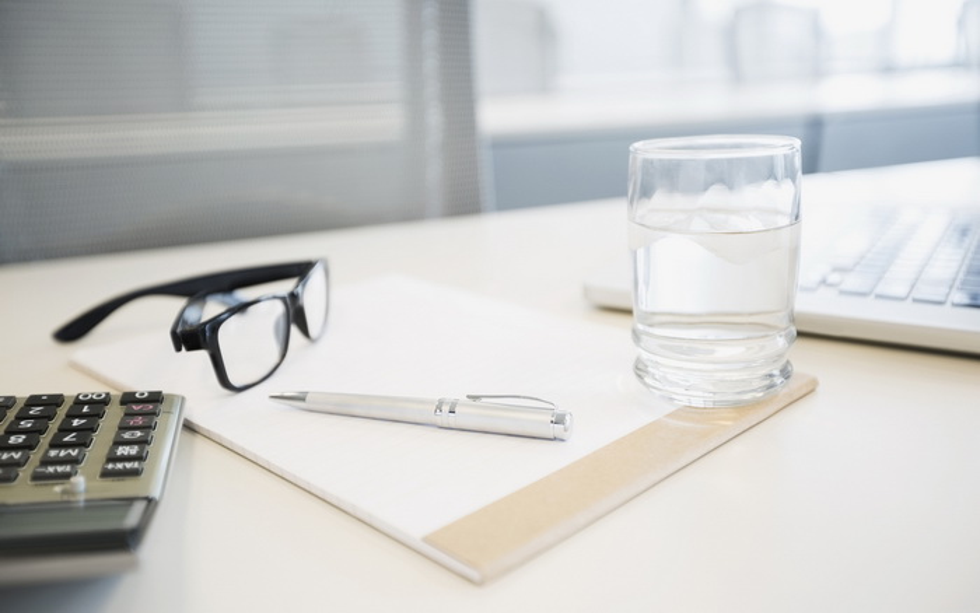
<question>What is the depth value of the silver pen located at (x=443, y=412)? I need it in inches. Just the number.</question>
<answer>21.3</answer>
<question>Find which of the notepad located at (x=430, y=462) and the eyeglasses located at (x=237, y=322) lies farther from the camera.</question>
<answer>eyeglasses</answer>
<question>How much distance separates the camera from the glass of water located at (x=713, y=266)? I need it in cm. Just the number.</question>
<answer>55.2</answer>
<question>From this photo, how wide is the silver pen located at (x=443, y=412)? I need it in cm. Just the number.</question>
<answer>1.2</answer>
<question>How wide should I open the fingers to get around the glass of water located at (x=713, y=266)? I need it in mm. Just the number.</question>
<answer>70</answer>
